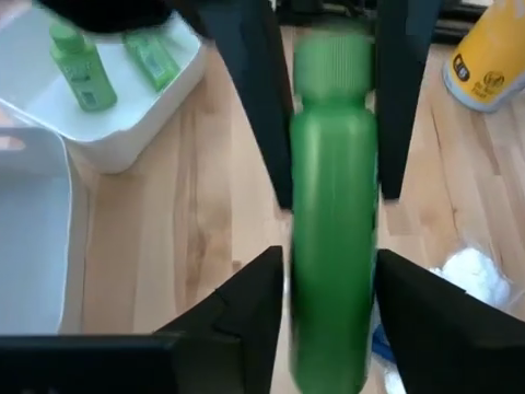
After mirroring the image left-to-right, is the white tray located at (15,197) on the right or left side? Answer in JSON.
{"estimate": "right"}

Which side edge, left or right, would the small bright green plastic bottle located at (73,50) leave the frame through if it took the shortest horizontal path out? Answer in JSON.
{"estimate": "left"}

